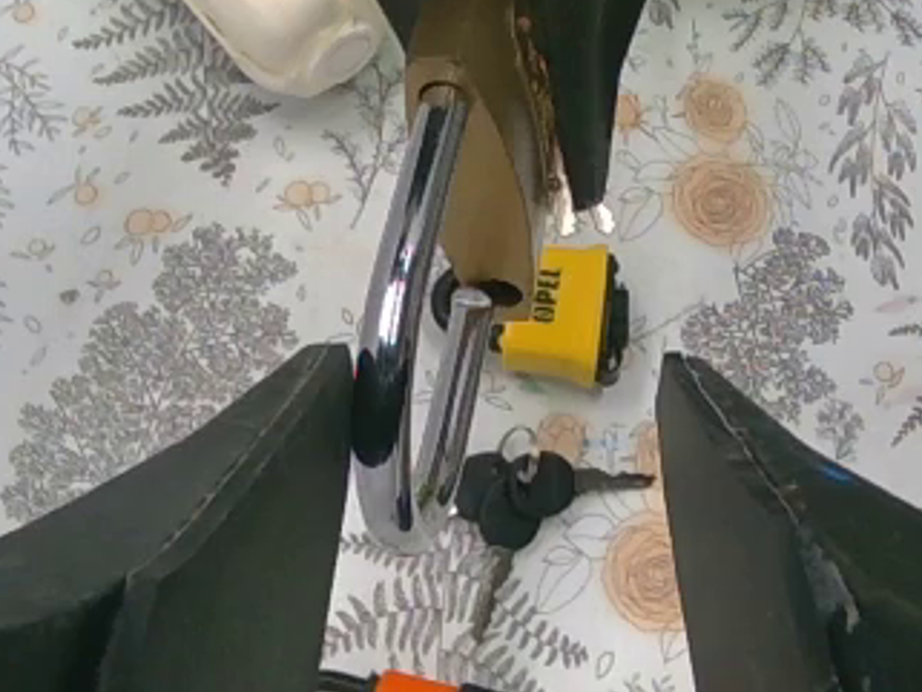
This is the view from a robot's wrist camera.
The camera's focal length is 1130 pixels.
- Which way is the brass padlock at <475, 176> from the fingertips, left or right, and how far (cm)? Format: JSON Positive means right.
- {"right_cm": -0.5}
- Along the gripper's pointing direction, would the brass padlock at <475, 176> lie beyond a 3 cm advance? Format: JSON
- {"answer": true}
